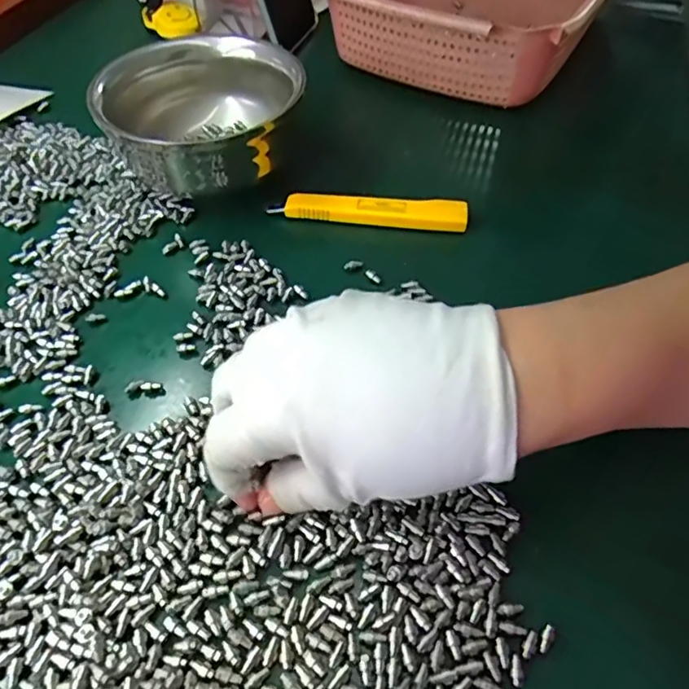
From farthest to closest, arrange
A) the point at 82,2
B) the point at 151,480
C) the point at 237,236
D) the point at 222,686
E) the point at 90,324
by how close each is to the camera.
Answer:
1. the point at 82,2
2. the point at 237,236
3. the point at 90,324
4. the point at 151,480
5. the point at 222,686

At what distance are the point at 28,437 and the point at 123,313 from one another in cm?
8.2

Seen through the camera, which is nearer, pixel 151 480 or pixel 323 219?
pixel 151 480

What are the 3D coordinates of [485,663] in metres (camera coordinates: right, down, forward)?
(0.051, 0.114, 0.201)

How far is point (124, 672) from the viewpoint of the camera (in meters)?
0.20

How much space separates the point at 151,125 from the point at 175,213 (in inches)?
2.29

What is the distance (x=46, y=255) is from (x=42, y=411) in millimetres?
113

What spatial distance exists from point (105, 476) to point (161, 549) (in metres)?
0.04

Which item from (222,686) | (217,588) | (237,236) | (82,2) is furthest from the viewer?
(82,2)

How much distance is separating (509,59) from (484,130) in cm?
4.9

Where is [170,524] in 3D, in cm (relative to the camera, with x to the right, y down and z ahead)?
(-7.3, 7.5, 23.4)

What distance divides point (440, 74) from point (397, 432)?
13.33 inches

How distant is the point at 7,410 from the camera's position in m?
0.27

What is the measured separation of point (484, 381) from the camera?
179mm

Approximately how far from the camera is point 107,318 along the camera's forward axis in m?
0.31

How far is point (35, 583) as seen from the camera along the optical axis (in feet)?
0.72

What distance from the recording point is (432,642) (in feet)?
0.67

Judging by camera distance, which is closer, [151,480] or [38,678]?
[38,678]

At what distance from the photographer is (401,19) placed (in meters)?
0.40

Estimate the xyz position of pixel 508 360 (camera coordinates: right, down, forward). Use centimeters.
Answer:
(5.4, 0.5, 18.4)

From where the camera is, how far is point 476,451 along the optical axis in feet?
0.59

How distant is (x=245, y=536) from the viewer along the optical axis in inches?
9.08
